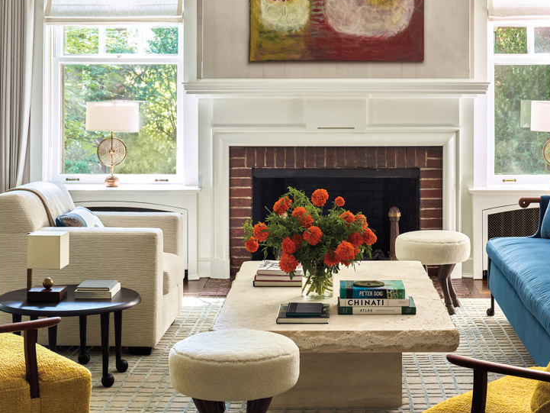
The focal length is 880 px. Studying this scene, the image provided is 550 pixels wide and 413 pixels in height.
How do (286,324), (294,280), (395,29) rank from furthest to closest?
(395,29) → (294,280) → (286,324)

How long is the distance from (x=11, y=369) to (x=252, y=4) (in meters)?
4.18

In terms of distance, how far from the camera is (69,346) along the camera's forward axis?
4812 millimetres

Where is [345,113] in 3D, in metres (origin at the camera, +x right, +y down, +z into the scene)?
(0.53, -0.69, 6.45)

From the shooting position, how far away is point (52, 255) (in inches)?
158

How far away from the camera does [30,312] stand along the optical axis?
3997 millimetres

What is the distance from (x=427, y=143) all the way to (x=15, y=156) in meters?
3.09

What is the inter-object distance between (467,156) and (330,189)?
3.55ft

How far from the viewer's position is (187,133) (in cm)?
680

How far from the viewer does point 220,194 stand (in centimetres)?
668

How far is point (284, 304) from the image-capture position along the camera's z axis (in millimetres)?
3820

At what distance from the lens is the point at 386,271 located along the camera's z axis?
4.60 metres

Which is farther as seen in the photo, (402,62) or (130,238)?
(402,62)

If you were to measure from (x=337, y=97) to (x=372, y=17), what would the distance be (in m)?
0.64

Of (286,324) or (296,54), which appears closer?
(286,324)

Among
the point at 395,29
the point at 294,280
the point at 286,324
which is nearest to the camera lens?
the point at 286,324

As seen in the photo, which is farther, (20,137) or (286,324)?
(20,137)

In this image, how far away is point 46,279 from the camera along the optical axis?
13.5ft

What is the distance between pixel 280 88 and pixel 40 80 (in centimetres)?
187

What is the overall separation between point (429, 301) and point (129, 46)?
392cm

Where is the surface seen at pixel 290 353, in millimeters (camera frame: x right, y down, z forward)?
(55, 507, 3054)

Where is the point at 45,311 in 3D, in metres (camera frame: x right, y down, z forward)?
(-1.01, 0.46, 3.97)

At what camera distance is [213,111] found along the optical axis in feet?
21.6
